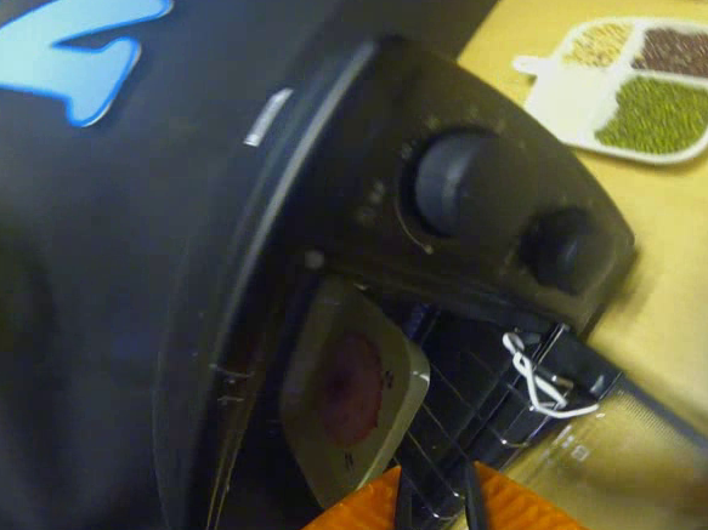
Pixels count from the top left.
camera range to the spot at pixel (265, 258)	10.2 cm.
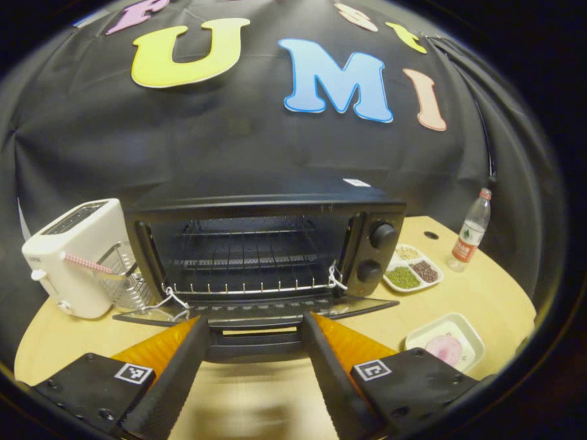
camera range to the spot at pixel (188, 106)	37.8 cm.
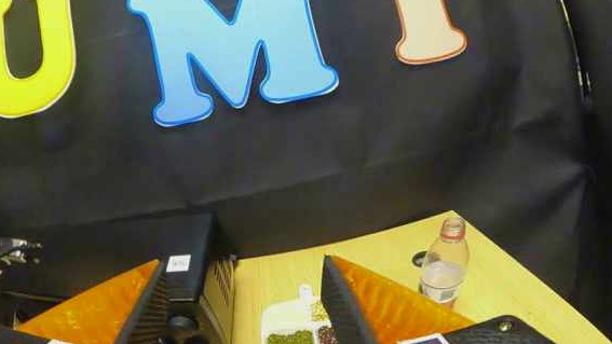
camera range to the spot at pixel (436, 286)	40.5 cm.
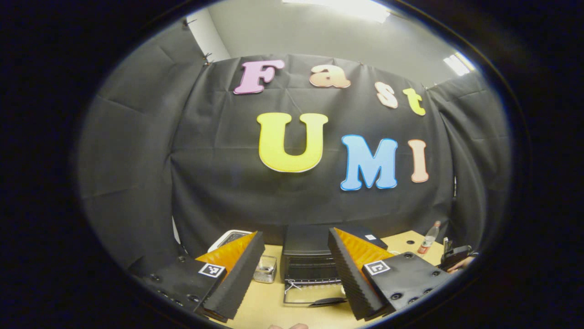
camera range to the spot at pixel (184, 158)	62.9 cm.
